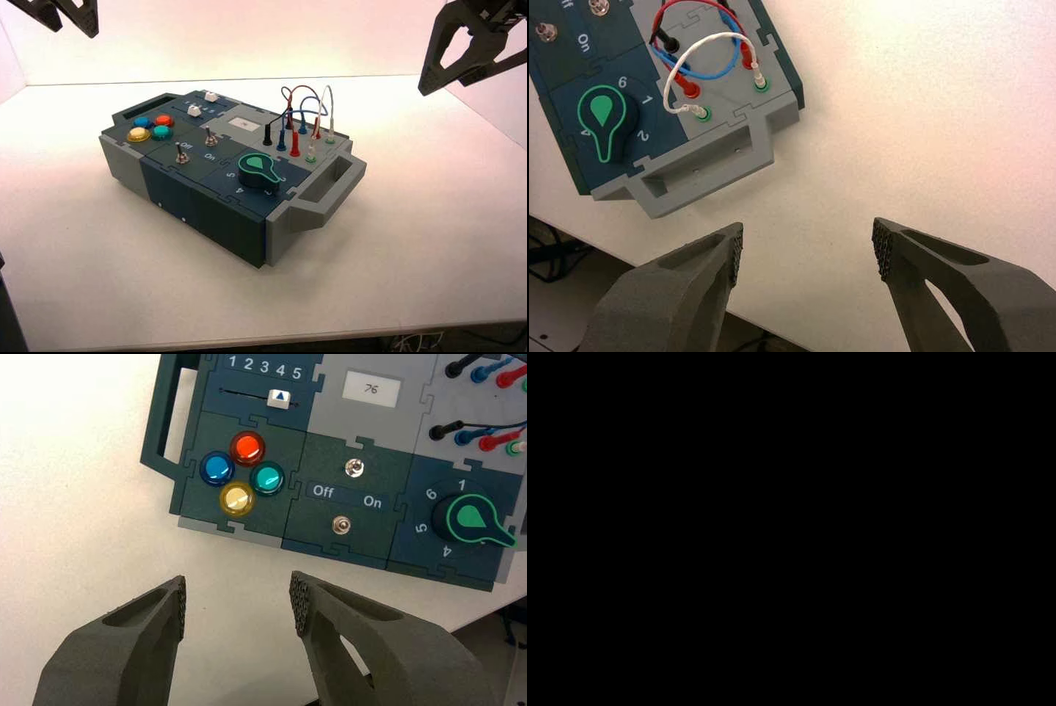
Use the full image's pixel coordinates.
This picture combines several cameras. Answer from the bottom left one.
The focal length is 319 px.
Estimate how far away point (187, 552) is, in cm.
38.4
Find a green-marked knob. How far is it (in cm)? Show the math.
Pixel: (469, 518)
Endpoints: (472, 542), (478, 493)
Span in pixels = √((478 − 472)² + (542 − 493)²) = 49 px
True span ≈ 4.3 cm
Distance from the camera = focal length × true span ÷ span in pixels = 319 × 4.3 ÷ 49 = 28.0 cm
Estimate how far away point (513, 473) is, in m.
0.292
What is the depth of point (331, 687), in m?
0.106
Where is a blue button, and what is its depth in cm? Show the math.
Pixel: (216, 469)
Endpoints: (203, 478), (229, 460)
Span in pixels = √((229 − 203)² + (478 − 460)²) = 32 px
True span ≈ 2.8 cm
Distance from the camera = focal length × true span ÷ span in pixels = 319 × 2.8 ÷ 32 = 27.9 cm
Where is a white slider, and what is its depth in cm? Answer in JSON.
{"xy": [279, 399], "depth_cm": 27.1}
